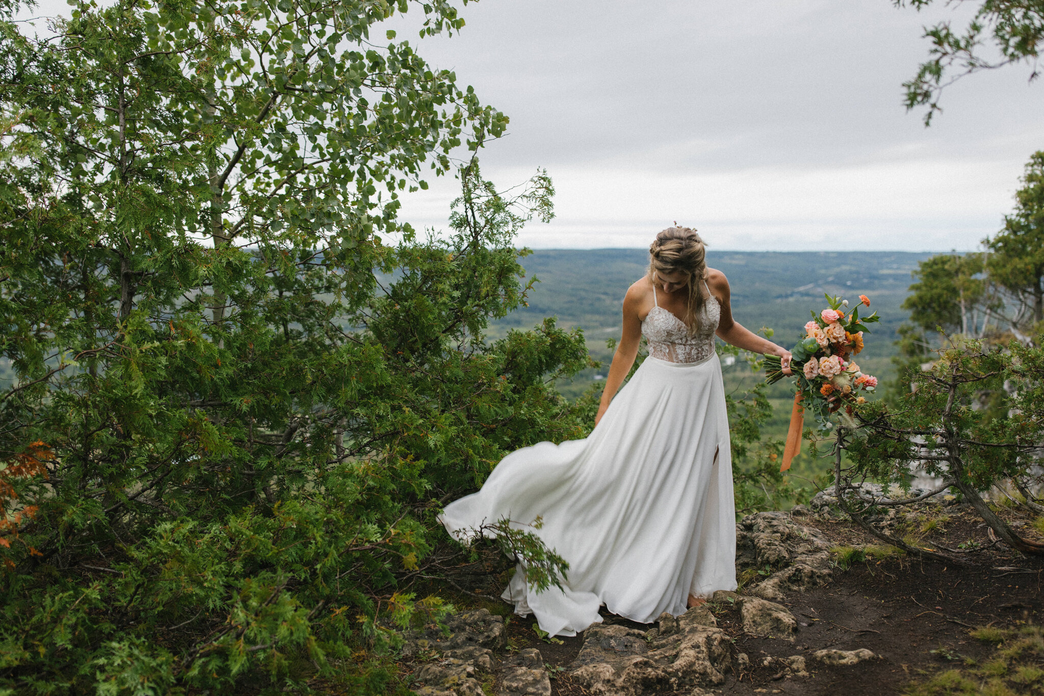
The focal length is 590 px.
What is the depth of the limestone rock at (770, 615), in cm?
381.4
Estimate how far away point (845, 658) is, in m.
3.287
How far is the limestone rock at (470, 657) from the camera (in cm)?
343.0
